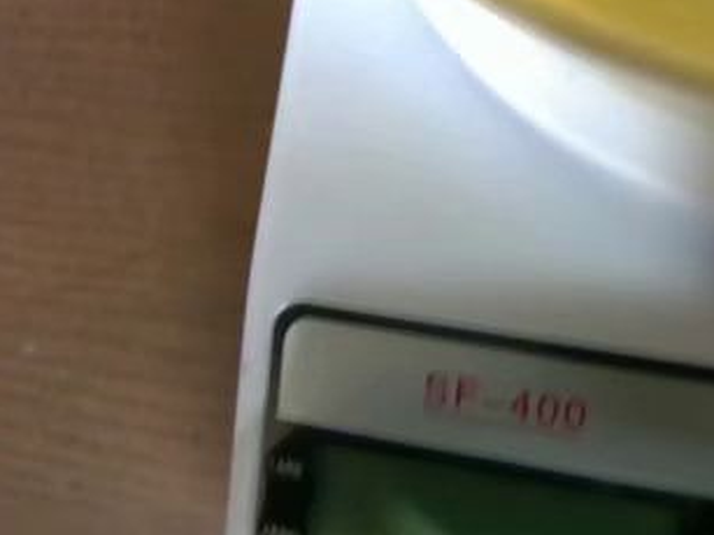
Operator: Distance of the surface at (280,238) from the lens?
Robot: 11.1 centimetres
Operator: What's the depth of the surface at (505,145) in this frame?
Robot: 10.1 centimetres
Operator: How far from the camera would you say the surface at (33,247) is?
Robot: 15.0 centimetres
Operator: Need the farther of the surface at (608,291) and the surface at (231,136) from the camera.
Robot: The surface at (231,136)
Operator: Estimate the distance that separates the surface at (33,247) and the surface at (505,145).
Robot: 9.4 centimetres
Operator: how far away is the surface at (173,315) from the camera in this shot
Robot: 14.0 centimetres
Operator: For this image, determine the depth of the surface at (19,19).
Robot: 15.5 centimetres
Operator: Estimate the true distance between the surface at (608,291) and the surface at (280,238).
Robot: 4.7 centimetres
